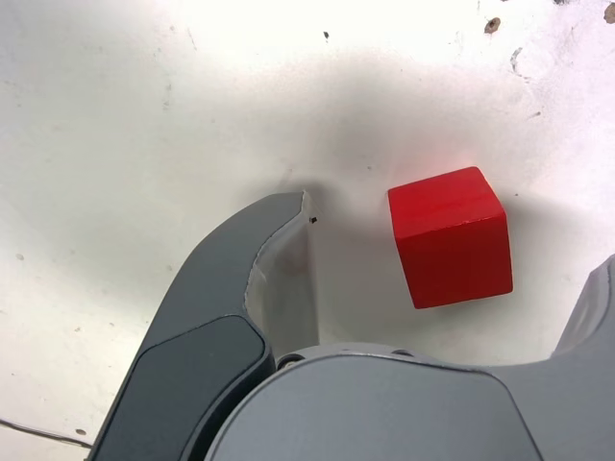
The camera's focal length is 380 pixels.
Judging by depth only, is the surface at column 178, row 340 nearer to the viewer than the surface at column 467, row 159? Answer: yes
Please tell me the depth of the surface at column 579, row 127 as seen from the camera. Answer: 15.1 cm
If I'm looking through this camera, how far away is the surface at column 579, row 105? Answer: 14.6 cm
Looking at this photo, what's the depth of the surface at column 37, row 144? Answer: 18.1 cm
